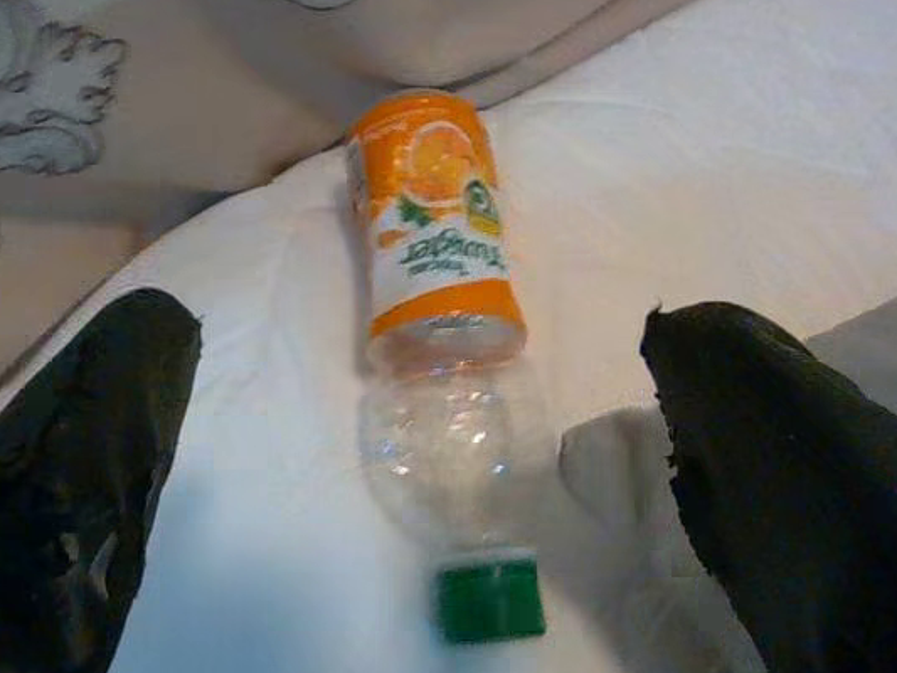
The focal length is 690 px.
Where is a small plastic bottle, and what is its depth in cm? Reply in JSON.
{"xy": [441, 313], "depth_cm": 22.5}
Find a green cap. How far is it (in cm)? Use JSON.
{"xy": [488, 596], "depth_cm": 20.6}
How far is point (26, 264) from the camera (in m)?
0.24
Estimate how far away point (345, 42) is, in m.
0.27
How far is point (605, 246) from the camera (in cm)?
30.1
